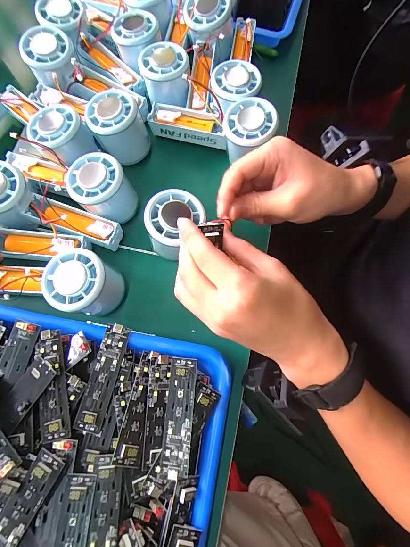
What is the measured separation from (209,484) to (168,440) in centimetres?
5.2

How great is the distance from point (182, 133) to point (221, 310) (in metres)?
0.239

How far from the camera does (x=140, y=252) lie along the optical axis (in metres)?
0.310

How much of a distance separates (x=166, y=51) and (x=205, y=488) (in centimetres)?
45.4

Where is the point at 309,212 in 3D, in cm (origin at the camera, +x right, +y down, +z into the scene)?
(9.4, -5.4, 24.0)

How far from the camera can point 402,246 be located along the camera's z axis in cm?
30.1

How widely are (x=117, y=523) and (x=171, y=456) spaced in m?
0.064

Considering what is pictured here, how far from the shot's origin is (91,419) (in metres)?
0.229

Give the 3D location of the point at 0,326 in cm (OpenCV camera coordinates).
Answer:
(-19.1, 4.9, 25.1)

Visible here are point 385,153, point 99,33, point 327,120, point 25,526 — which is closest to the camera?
point 25,526

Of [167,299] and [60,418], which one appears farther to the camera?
[167,299]

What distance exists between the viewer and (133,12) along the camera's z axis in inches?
13.05

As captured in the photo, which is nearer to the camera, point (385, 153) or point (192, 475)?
point (192, 475)

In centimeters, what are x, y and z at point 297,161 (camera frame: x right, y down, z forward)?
(7.9, -9.6, 23.0)

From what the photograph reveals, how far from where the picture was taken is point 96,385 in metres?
0.241

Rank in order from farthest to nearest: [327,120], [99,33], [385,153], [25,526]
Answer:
1. [385,153]
2. [327,120]
3. [99,33]
4. [25,526]

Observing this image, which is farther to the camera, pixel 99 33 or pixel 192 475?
pixel 99 33

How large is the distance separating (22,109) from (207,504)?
46.7 cm

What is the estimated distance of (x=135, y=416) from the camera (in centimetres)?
23.6

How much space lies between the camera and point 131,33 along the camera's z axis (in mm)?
315

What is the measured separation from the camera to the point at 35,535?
0.687 feet

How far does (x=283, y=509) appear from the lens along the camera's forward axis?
25.38 inches

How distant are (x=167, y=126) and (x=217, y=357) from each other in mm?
270
